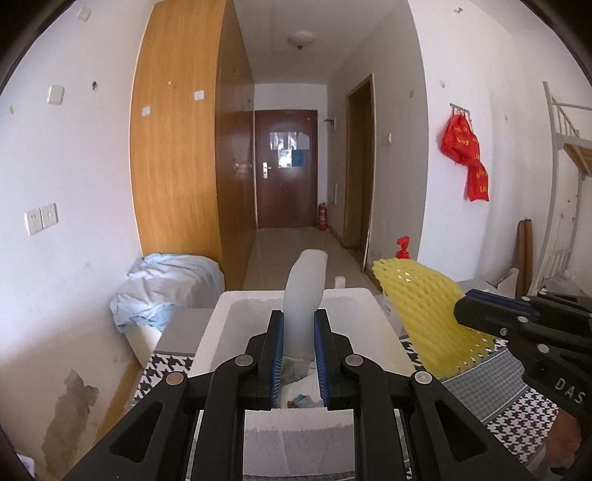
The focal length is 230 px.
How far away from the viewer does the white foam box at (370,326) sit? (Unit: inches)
Approximately 8.1 inches.
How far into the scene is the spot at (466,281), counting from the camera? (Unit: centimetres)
Approximately 58.0 centimetres.
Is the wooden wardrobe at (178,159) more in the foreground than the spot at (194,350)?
No.
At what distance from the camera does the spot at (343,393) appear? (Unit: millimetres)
Approximately 66 millimetres.
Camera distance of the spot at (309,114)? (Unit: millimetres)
Approximately 3211 millimetres.
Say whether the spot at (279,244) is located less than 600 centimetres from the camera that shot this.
Yes.
